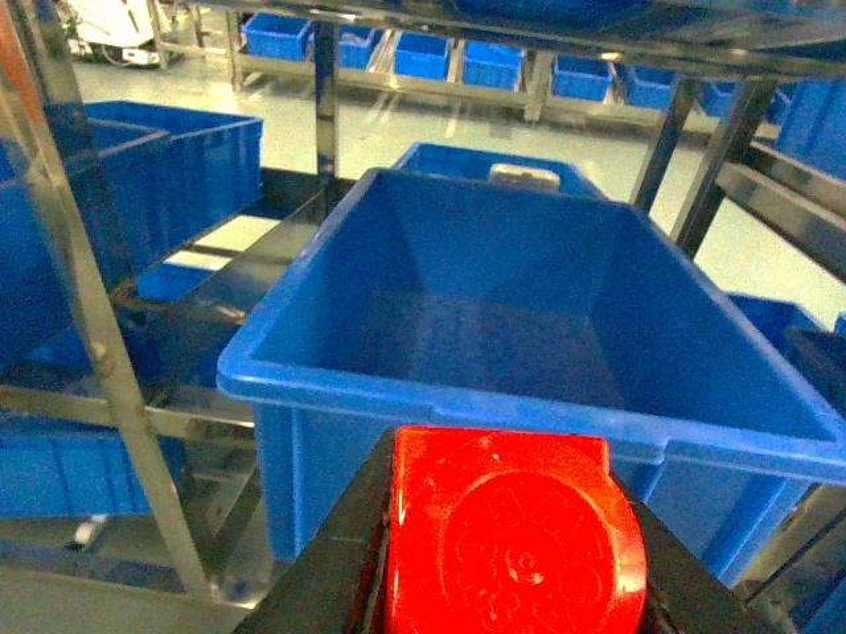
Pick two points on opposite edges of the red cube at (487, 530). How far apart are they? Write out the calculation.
Actual span: about 3.1 cm
Opposite edges: (389, 530), (640, 530)
Span in the image = 640 - 389 = 251 px
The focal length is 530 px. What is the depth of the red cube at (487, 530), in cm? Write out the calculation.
Distance from the camera = focal length * actual span / span in the image = 530 * 3.1 / 251 = 6.5 cm
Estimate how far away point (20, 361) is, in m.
0.530
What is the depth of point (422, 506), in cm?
6.9
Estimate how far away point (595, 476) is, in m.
0.070
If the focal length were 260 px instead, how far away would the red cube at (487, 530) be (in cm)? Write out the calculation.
Distance from the camera = focal length * actual span / span in the image = 260 * 3.1 / 251 = 3.2 cm
